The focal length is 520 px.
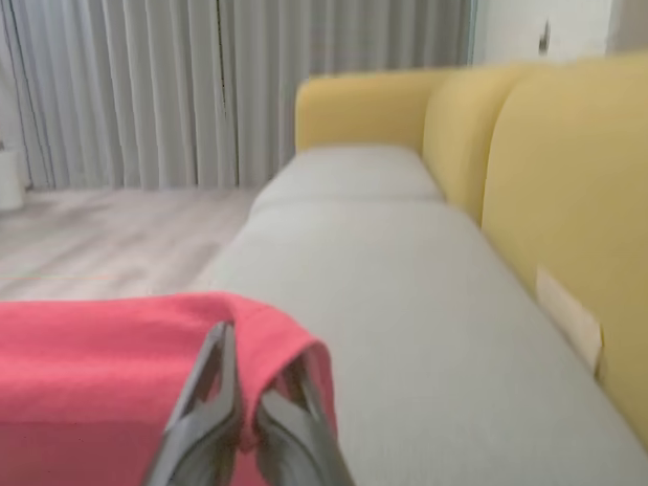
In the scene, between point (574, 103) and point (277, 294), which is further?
point (574, 103)

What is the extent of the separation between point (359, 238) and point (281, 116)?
263.7 cm

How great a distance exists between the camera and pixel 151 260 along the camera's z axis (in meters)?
2.08

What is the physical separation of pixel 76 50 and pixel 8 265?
2.04 metres

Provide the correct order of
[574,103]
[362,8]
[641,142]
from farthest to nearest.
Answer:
[362,8]
[574,103]
[641,142]

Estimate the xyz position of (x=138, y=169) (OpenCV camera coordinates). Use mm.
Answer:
(-1344, -543, 3662)

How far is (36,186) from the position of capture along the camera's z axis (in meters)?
3.73

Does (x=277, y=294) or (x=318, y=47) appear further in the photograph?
(x=318, y=47)

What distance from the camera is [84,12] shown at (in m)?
3.40

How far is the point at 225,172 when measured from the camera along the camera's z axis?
142.96 inches

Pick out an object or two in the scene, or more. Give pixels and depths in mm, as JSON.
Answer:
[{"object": "yellow-backed grey-seated fabric sofa", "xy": [472, 401], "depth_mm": 529}]

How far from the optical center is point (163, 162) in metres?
3.63

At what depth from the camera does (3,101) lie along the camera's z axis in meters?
3.39

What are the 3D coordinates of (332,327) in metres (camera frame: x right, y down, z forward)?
(0.010, 0.107, 0.659)

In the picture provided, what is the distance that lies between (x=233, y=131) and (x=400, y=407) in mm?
3265

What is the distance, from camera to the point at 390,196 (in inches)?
59.58

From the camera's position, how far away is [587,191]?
2.542 ft

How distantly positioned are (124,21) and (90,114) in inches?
26.24
